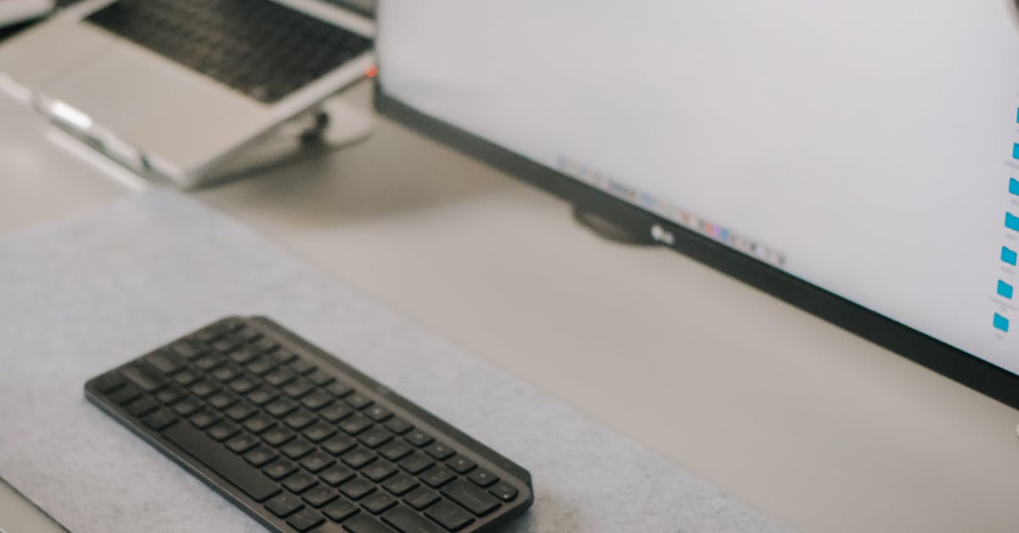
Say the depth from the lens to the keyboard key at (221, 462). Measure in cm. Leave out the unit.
119
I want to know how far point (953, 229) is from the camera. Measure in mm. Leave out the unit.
1179
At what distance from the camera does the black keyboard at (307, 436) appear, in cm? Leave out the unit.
121
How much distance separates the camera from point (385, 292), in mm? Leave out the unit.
1393
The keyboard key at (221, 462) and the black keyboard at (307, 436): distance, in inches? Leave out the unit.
2
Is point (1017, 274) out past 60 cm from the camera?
yes
